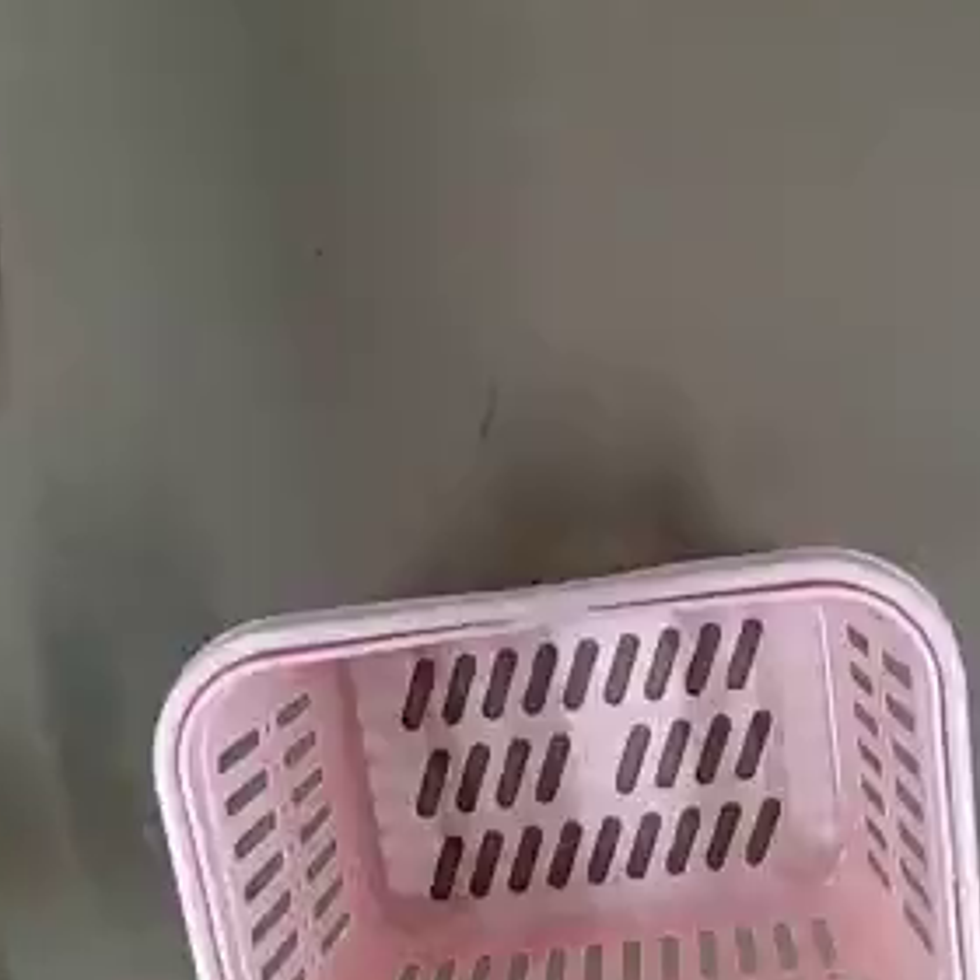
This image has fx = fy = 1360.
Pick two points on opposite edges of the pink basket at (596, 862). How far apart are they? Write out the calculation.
Actual size ≈ 27.3 cm
Edges: (188, 912), (969, 815)
Apparent size = √((969 − 188)² + (912 − 815)²) = 787 px
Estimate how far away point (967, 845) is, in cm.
46.1
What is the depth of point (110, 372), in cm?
58.2
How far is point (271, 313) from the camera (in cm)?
57.4
